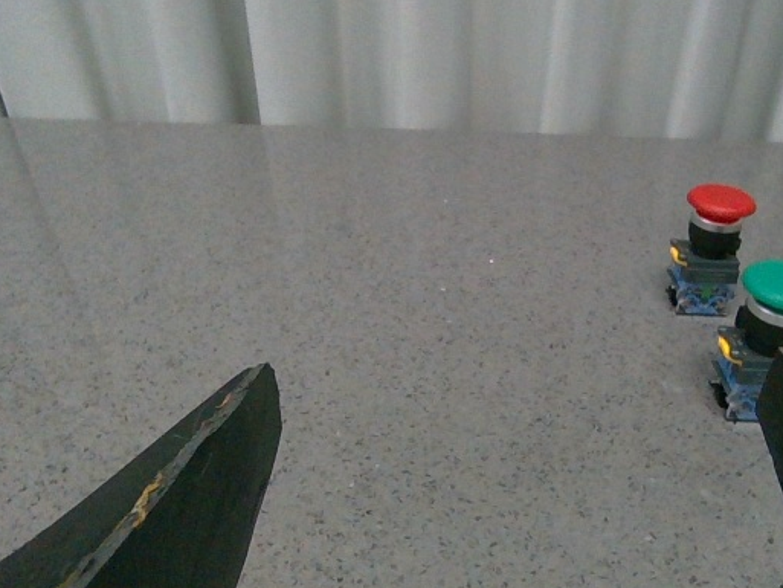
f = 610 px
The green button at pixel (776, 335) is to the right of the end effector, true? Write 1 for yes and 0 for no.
1
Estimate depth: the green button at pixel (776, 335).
0.274 m, roughly.
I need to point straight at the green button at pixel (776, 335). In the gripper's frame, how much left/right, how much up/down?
Shift 0.135 m to the right and 0.103 m down.
